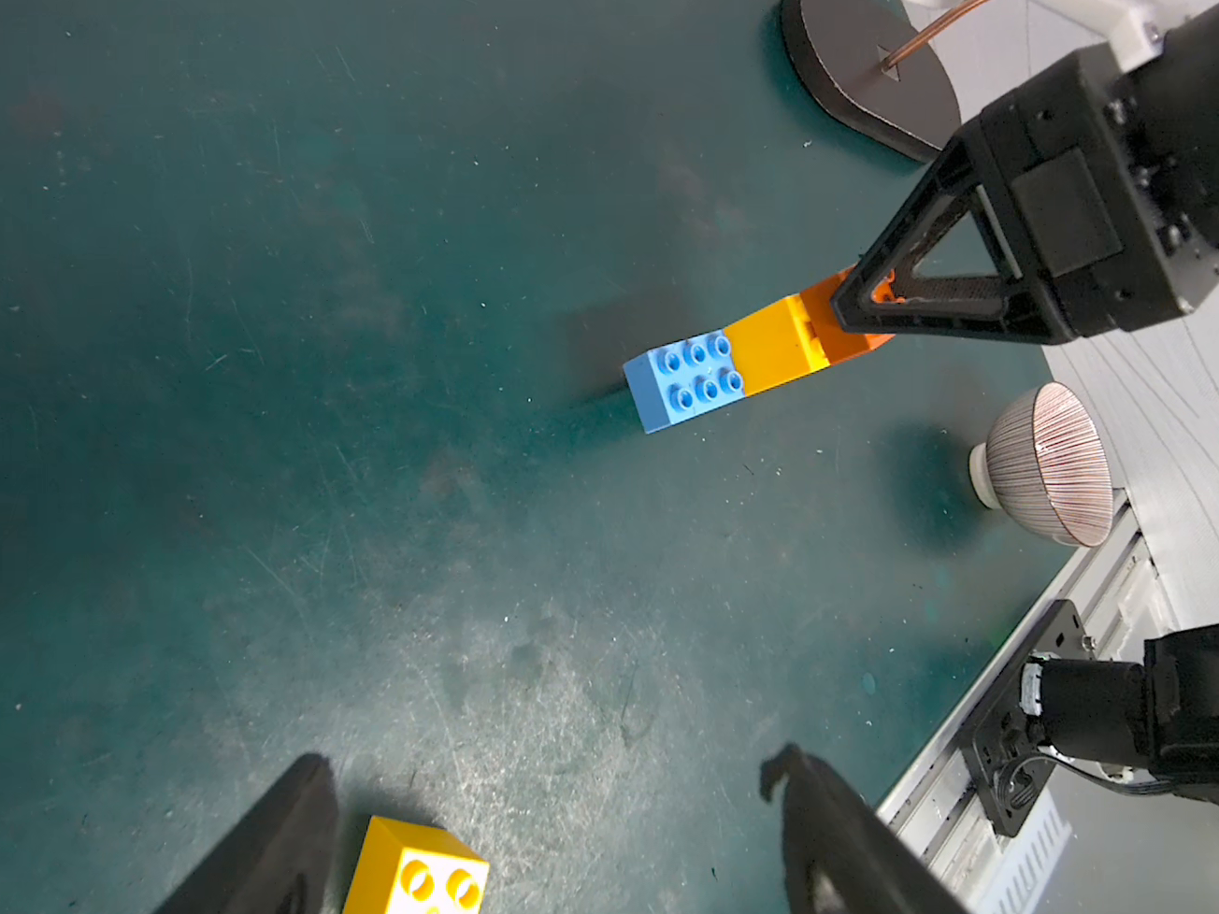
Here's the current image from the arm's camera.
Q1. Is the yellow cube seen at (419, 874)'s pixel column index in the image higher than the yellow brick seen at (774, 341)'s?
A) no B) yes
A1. A)

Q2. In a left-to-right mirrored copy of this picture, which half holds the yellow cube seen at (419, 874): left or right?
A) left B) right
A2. B)

